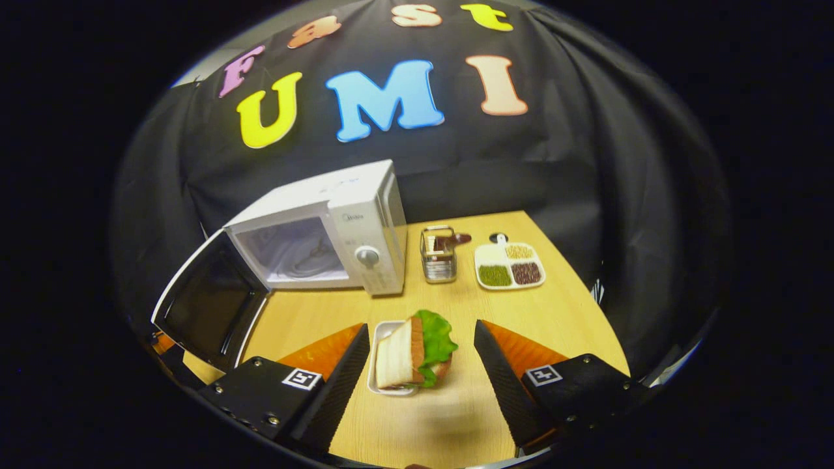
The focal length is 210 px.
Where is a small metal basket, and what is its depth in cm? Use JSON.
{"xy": [438, 259], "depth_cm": 41.8}
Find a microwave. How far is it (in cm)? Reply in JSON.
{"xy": [258, 253], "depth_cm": 42.0}
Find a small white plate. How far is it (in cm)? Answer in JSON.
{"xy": [386, 326], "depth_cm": 33.6}
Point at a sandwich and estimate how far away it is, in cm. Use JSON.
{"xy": [415, 350], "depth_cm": 21.8}
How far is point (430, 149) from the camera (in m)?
0.59
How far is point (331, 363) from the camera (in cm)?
8.3
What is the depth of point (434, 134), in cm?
56.8
